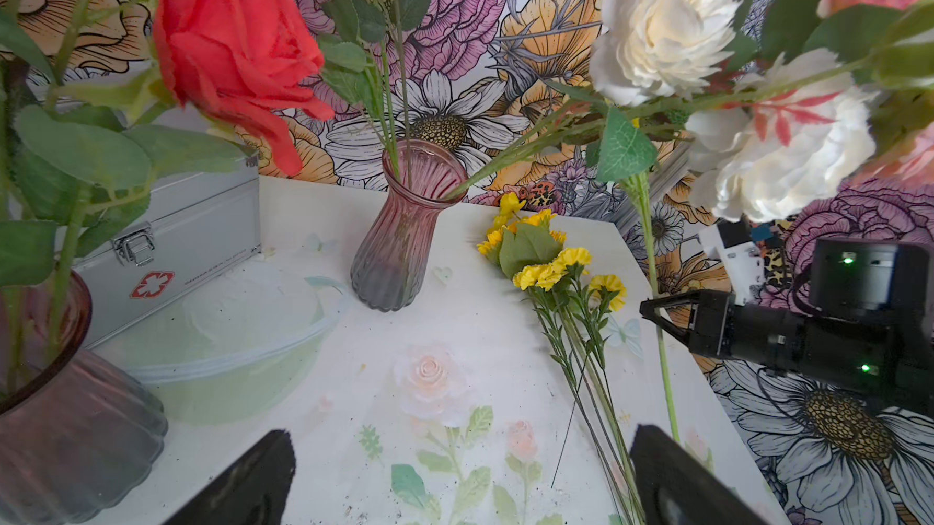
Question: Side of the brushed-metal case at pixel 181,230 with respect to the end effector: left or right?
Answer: Left

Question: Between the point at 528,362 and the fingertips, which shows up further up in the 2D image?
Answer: The point at 528,362

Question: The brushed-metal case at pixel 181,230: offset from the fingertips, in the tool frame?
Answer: 11.2 inches left, then 2.1 inches down, then 10.2 inches forward

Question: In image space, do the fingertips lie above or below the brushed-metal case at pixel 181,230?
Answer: Below

